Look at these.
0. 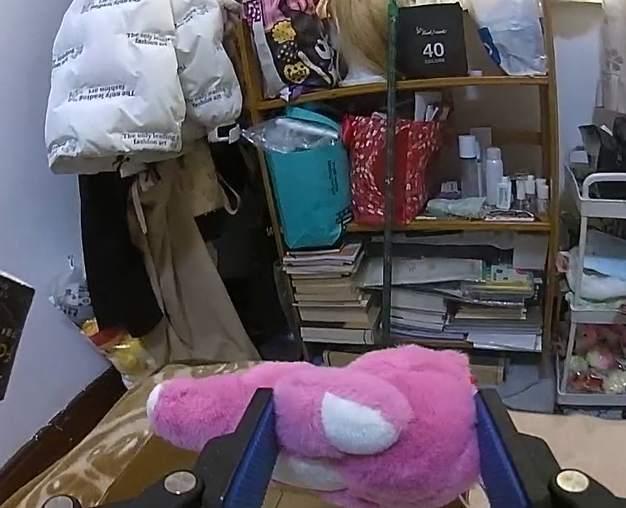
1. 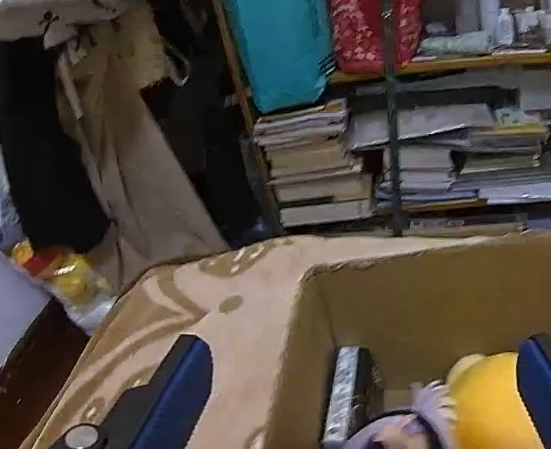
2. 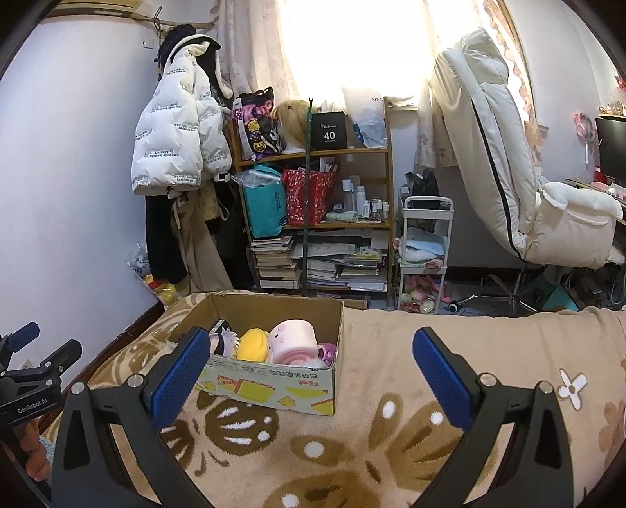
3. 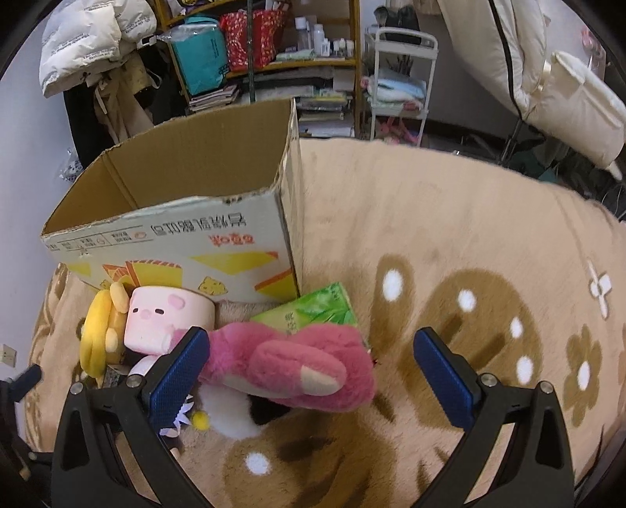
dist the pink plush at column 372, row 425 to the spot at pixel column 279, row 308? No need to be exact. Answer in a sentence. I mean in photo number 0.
The real-world distance between the pink plush at column 372, row 425 and the spot at pixel column 279, row 308 is approximately 1148 mm.

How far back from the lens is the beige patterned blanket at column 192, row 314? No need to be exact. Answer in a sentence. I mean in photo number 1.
The beige patterned blanket at column 192, row 314 is at a depth of 414 mm.

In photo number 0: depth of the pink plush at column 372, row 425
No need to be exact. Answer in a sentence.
The distance from the camera to the pink plush at column 372, row 425 comes out to 91 mm.

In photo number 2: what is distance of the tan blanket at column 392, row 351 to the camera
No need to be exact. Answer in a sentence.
The z-distance from the camera to the tan blanket at column 392, row 351 is 387 mm.

